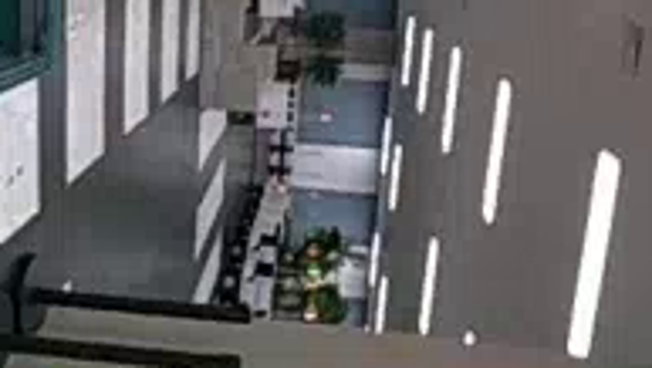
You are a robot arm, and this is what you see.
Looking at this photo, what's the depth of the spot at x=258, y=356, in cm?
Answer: Somewhere near 292.4 cm.
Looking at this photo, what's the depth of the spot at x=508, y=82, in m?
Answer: Approximately 6.403 m.
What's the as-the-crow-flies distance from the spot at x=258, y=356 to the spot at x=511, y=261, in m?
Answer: Close to 3.432 m.
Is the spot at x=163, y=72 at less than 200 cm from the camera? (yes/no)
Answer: No.
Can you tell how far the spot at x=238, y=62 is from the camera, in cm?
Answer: The camera is 733.4 cm from the spot at x=238, y=62.
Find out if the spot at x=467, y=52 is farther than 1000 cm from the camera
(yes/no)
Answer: No.
